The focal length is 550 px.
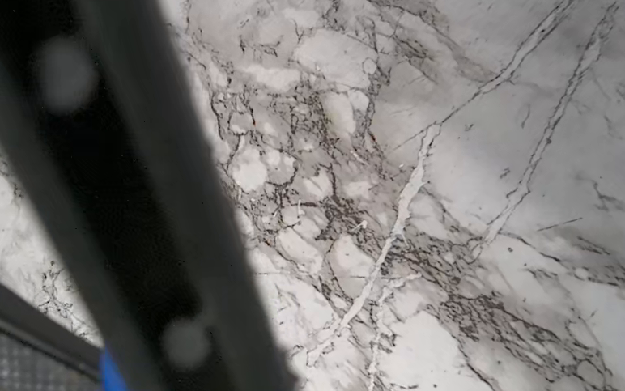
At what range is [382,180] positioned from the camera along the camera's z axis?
34.8 cm

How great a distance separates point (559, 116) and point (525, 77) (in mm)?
31

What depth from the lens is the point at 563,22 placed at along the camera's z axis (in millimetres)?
387

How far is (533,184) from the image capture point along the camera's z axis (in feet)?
1.11

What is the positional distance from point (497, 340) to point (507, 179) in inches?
3.45

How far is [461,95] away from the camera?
1.215 feet

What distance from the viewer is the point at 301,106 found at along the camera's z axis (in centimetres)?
38.1

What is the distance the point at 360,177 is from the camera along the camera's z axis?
0.35m

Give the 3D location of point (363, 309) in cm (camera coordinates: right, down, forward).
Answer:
(2.6, 6.0, 31.1)

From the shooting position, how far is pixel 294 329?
0.31 m

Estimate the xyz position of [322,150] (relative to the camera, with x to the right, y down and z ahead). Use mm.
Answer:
(2, -25, 362)

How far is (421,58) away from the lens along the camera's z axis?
387mm

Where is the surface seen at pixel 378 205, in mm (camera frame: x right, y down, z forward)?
(35, 7, 341)

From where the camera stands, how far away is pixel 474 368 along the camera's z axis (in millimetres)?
292

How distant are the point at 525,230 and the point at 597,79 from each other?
0.10m

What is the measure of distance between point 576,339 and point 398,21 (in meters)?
0.22

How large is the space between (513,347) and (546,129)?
0.398 feet
